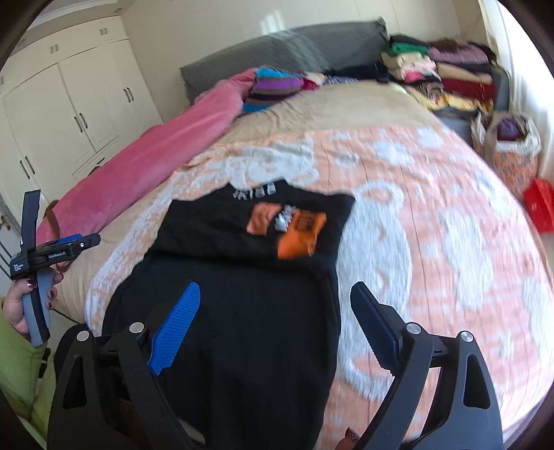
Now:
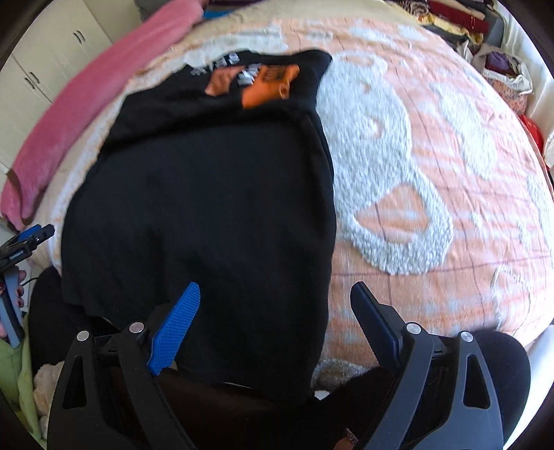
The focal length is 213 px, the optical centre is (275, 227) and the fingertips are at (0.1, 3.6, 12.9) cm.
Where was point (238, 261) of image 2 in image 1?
[264, 385]
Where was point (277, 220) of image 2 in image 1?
[296, 361]
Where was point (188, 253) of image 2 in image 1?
[229, 374]
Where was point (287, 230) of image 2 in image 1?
[301, 369]
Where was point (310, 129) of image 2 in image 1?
[327, 291]
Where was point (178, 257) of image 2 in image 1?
[221, 377]
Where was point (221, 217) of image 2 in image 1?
[255, 353]
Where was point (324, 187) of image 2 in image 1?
[332, 342]
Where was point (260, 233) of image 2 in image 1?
[282, 369]
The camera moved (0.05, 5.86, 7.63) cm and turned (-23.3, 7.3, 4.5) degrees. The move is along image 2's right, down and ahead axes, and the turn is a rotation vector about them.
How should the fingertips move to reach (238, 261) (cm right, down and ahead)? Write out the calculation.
Same point in image 1: (264, 385)
Lens distortion: too large to triangulate
Depth by eye ≈ 15.2 cm
Right of the camera = (x - centre x) · depth / focal length = (238 - 275) · 15.2 / 213 = -2.6 cm
Down from the camera = (y - centre y) · depth / focal length = (261 - 227) · 15.2 / 213 = 2.4 cm
From the fingertips = (right, down, depth) - fingertips = (-2.6, 2.4, 15.2) - (0.1, 3.6, 12.9) = (-2.7, -1.2, 2.3) cm
Between the fingers? no
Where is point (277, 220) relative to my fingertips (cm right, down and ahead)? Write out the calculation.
Same point in image 1: (296, 361)
Lens distortion: too large to triangulate
Depth by eye ≈ 15.7 cm
Right of the camera = (x - centre x) · depth / focal length = (277 - 275) · 15.7 / 213 = 0.1 cm
Down from the camera = (y - centre y) · depth / focal length = (220 - 227) · 15.7 / 213 = -0.5 cm
From the fingertips = (right, down, depth) - fingertips = (0.1, -0.5, 15.7) - (0.1, 3.6, 12.9) = (0.0, -4.1, 2.8) cm
Between the fingers? no
